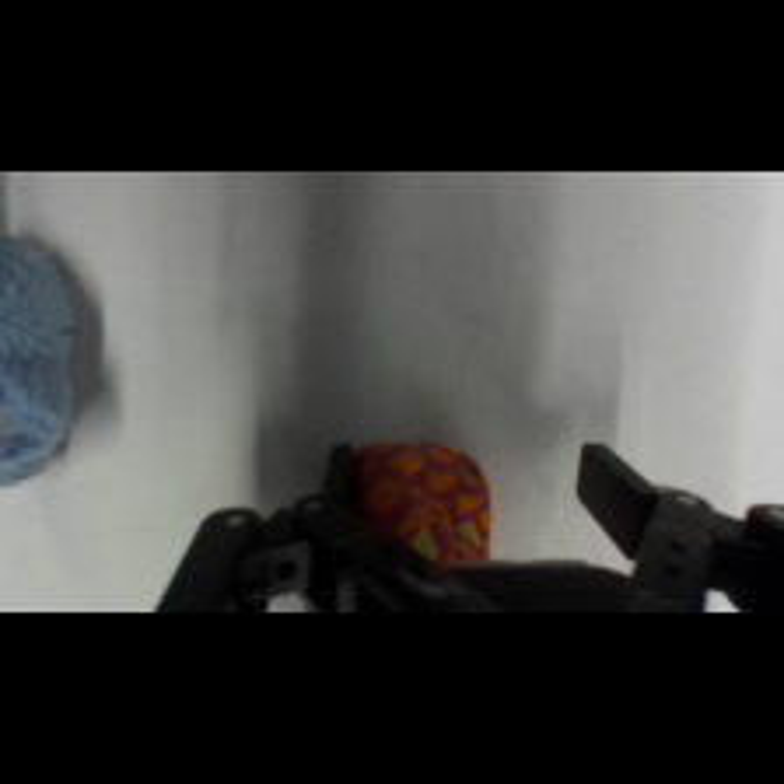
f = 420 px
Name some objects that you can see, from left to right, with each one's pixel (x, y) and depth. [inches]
1. blue fuzzy cloth: [36, 313], 5.1 in
2. orange patterned beanbag: [432, 498], 5.2 in

